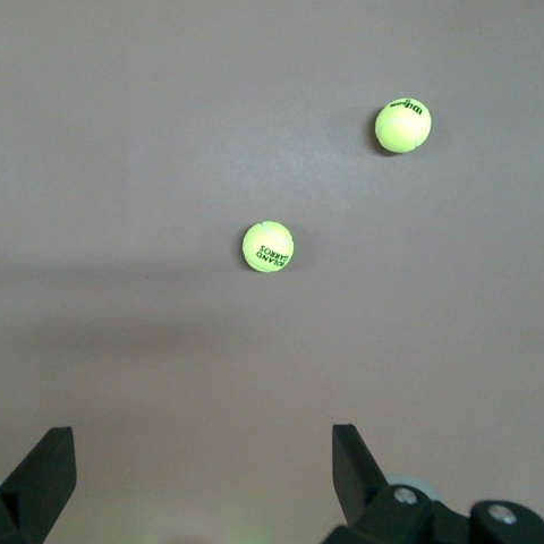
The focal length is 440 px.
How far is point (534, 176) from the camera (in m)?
0.614
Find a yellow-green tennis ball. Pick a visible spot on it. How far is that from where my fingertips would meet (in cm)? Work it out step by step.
Where the fingertips would meet: pixel (204, 433), depth ~ 16.4 cm
Yellow-green tennis ball: pixel (405, 118), depth ~ 55.7 cm
Ahead = object depth - fingertip depth = 55.7 - 16.4 = 39.3 cm
Right of the fingertips ~ 23.1 cm
Down from the fingertips ~ -25.8 cm
Distance = sqrt(ahead**2 + right**2 + down**2) = sqrt(39.3**2 + 23.1**2 + (-25.8)**2) = 52.4 cm
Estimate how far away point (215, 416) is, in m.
0.667
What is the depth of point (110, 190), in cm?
61.1
